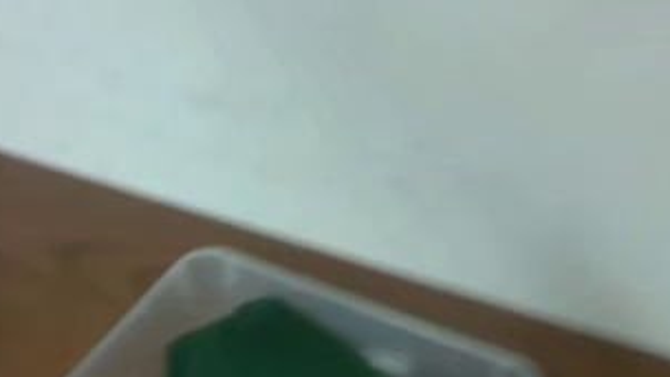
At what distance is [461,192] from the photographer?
0.633m

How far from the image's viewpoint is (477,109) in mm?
576

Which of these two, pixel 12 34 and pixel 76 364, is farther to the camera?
pixel 12 34

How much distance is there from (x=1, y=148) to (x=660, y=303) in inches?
28.81

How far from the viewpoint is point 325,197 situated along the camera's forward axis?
70.7 cm

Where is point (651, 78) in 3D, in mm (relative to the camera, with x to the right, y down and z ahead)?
(229, -81, 498)

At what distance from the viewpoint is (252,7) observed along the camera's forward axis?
24.12 inches

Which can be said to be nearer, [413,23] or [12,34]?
[413,23]

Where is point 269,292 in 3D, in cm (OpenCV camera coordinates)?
(-4.7, 7.9, 54.8)

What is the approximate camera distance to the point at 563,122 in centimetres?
54.8

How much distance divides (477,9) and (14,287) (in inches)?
19.58

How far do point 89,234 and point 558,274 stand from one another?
474mm

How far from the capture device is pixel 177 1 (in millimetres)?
643

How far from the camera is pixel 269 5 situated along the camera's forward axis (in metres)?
0.605

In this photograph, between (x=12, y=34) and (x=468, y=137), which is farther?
(x=12, y=34)

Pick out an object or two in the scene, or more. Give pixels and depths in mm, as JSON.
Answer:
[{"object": "white wall", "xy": [620, 144], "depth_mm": 539}]

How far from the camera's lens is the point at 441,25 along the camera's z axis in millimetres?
546

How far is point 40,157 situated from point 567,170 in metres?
0.587
